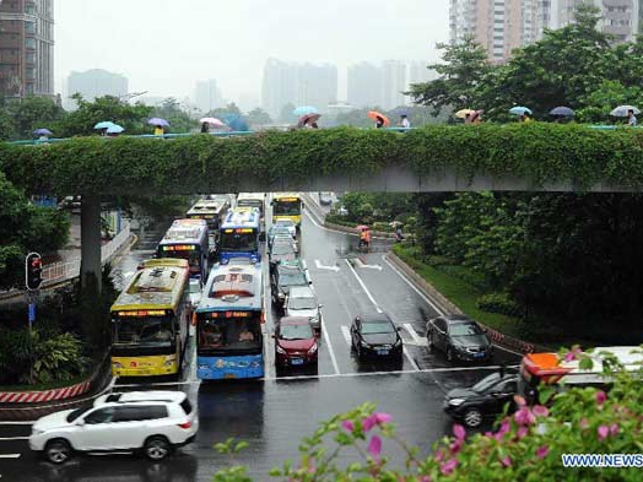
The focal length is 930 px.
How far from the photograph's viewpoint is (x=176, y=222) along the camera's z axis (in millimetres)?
48291

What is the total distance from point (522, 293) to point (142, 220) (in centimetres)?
3852

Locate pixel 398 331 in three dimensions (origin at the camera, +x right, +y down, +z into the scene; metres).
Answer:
(2.56, 3.03, 30.95)

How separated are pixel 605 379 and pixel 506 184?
32.0 ft

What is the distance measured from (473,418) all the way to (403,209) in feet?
155

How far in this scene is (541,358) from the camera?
20415 mm

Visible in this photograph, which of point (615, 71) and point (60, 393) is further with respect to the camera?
point (615, 71)

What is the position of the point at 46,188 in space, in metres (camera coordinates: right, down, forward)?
(-8.69, -1.66, 29.26)

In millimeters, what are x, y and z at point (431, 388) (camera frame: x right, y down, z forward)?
(3086, 4137, 26043)

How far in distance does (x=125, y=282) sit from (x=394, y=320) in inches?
569

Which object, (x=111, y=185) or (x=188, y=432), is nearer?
(x=188, y=432)

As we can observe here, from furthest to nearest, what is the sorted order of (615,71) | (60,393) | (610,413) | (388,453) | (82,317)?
(615,71), (82,317), (60,393), (388,453), (610,413)

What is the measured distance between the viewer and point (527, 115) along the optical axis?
32084mm

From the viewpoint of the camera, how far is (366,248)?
58184 millimetres

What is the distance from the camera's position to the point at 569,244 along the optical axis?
108 feet

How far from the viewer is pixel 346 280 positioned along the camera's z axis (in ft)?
152

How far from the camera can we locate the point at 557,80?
42392mm

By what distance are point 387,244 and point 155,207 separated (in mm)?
15754

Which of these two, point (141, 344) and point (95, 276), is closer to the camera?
point (141, 344)

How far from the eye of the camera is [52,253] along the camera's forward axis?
52.1 metres

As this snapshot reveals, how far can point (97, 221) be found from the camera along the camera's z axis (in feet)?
108

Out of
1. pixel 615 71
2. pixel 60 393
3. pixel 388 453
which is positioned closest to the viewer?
pixel 388 453

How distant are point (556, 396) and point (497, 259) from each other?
24.6 meters
